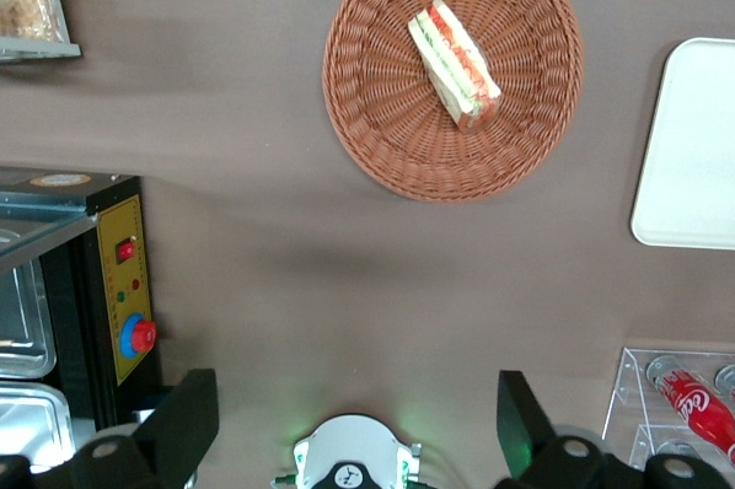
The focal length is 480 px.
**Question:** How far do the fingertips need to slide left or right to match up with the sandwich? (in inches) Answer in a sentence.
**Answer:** The lateral move that lines the hand up with the sandwich is 3.0 inches right.

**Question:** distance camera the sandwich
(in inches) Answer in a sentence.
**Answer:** The range from the camera to the sandwich is 19.2 inches.

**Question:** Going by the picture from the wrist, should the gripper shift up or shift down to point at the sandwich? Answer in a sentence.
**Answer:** For pointing at the sandwich, the required shift in the wrist image is up.

